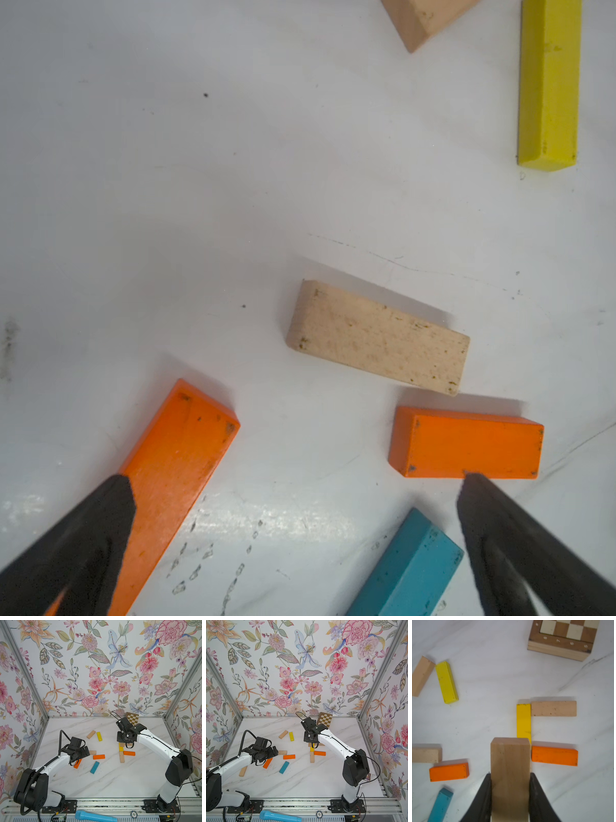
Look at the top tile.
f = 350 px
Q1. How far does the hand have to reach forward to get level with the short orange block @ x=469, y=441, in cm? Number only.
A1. 6.2

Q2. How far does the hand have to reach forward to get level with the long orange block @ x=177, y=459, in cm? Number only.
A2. 2.7

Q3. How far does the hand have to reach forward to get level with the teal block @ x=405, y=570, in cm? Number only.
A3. 2.9

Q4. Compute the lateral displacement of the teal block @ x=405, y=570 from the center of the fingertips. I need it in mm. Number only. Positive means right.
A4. 51

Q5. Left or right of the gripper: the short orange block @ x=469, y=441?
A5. right

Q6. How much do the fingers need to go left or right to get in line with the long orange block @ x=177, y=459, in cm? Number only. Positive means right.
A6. -4.5

